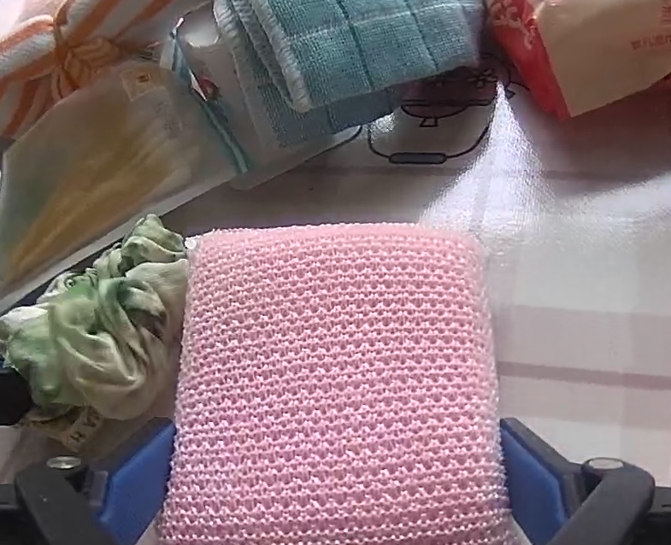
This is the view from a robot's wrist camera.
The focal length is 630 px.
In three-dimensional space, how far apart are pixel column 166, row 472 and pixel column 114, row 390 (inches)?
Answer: That's roughly 2.5 inches.
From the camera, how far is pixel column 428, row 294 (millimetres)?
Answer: It's 137 millimetres away.
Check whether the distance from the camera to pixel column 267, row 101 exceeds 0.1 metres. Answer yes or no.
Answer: Yes.
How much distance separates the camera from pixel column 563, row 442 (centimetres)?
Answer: 15.9 centimetres.
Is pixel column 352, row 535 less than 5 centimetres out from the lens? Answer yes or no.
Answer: No.
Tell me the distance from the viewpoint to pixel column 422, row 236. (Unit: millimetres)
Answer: Its depth is about 145 millimetres.
